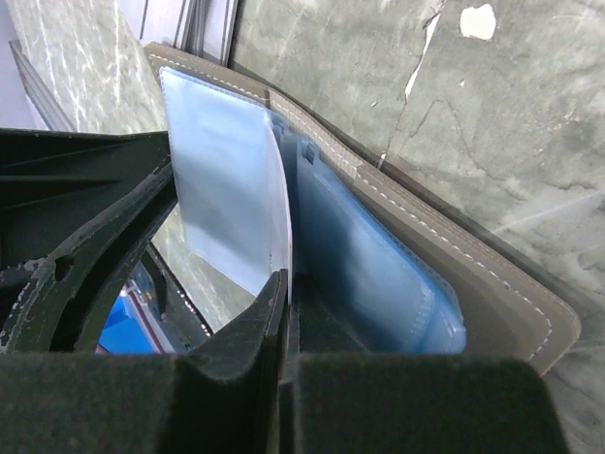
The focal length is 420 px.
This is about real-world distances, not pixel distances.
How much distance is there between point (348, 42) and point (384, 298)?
6.5cm

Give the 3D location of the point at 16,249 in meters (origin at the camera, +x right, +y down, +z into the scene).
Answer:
(-0.097, 0.008, 0.144)

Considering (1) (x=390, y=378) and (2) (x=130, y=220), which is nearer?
(1) (x=390, y=378)

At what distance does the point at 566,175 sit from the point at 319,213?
6.8 cm

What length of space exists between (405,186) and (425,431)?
3.16 inches

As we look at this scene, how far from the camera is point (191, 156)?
0.532ft

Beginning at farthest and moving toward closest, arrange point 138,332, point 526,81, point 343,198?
point 138,332 → point 343,198 → point 526,81

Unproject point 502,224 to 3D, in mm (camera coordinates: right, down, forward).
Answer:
(42, -1, 87)

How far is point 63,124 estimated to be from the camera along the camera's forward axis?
1.513 ft

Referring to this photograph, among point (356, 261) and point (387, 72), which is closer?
point (387, 72)

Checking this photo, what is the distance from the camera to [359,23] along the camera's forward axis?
0.314 feet

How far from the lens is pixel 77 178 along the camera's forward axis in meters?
0.158

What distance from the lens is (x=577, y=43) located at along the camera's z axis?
0.211ft

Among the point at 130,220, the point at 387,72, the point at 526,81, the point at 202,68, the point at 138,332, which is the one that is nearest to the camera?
the point at 526,81

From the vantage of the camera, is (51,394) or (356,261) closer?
(51,394)

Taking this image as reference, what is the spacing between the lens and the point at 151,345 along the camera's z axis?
52.5 centimetres

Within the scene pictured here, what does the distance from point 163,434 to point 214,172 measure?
0.135 m

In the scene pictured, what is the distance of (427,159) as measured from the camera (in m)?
0.095

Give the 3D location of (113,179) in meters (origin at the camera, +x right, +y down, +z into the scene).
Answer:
(-0.074, -0.018, 0.165)

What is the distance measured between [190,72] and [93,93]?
20.5 centimetres

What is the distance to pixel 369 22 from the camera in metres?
0.093

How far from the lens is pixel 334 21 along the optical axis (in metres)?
0.101

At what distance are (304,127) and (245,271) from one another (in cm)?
8.0
